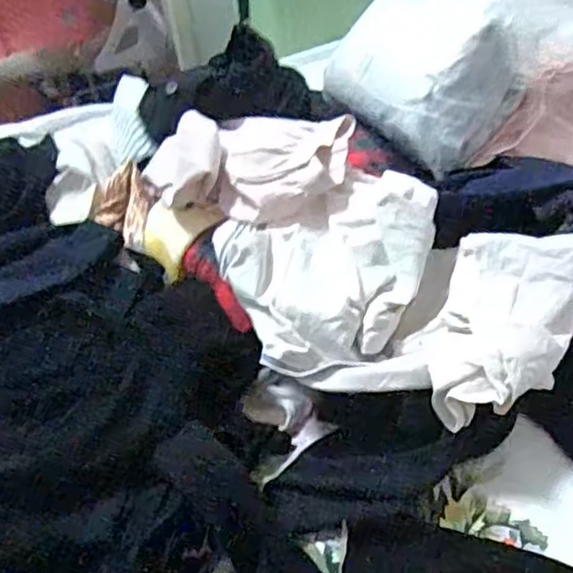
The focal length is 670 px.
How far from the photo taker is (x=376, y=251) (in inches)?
27.59

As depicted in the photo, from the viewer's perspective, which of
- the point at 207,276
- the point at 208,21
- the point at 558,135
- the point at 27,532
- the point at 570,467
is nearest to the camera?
the point at 27,532

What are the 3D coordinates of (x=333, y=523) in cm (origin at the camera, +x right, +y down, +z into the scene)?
(4.8, 24.4, 66.5)

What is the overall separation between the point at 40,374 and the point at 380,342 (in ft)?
1.132

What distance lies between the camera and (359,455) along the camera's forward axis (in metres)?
0.712

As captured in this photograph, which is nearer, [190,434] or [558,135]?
[190,434]

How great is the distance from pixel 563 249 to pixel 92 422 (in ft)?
1.617

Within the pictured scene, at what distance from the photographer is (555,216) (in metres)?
0.714

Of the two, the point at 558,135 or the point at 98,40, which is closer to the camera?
the point at 558,135

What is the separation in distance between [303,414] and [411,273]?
21.1 cm

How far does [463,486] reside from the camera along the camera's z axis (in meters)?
0.680

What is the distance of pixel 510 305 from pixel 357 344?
0.512 feet

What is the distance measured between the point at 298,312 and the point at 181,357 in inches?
5.29

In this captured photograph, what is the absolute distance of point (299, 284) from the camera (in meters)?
0.684

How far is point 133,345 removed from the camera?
2.301ft

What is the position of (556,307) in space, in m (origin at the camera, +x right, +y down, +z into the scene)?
(0.268, 0.022, 0.665)

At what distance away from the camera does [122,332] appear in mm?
713

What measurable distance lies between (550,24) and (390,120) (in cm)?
20.9

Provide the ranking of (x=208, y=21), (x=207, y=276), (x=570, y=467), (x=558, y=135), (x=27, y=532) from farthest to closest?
1. (x=208, y=21)
2. (x=558, y=135)
3. (x=207, y=276)
4. (x=570, y=467)
5. (x=27, y=532)

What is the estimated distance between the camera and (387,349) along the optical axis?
0.698m

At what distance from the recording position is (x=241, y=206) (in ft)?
2.530

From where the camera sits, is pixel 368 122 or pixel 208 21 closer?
pixel 368 122

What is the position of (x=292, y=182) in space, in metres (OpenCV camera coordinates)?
(0.006, -0.108, 0.714)
